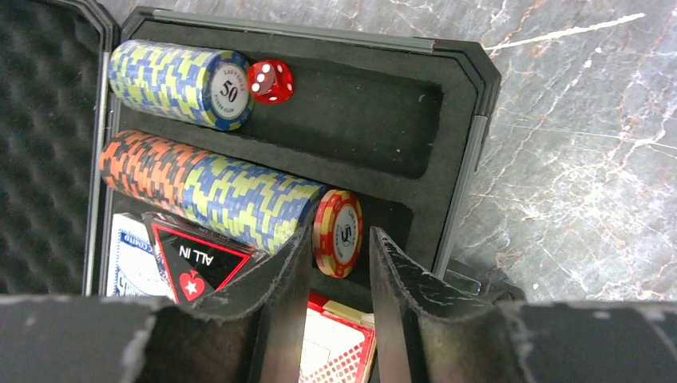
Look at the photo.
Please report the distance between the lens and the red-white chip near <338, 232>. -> 14.8 centimeters
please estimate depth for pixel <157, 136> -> 19.5 centimeters
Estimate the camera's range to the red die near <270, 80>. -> 17.2 centimeters
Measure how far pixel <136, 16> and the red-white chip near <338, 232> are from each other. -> 17.1 centimeters
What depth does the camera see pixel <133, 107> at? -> 19.2 centimeters
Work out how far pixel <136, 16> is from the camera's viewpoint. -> 19.5 centimeters
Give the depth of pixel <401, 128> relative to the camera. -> 16.7 centimeters
